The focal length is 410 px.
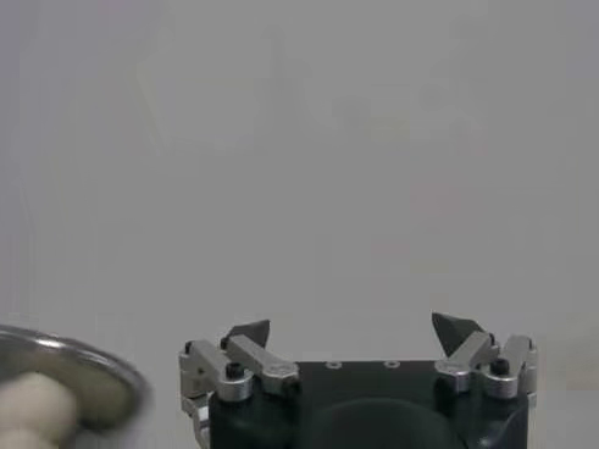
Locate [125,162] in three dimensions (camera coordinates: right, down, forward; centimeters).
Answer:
(-16.5, -5.9, 40.3)

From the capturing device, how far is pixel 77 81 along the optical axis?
15.72 inches

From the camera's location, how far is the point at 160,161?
0.401 metres

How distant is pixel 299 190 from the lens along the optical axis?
398 mm

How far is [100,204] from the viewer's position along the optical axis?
40.7 cm

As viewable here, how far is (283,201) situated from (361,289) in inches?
4.59

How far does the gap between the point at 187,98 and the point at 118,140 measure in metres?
0.077

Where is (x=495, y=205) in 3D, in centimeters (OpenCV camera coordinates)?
(19.8, -1.9, 39.1)

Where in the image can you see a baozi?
[26,403]

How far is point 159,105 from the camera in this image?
39.8 cm

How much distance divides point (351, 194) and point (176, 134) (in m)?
0.178

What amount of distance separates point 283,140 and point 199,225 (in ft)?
0.379

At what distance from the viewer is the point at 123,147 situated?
1.318 ft

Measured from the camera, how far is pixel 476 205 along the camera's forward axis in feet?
1.284

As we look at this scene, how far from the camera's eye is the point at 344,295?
40.2 cm
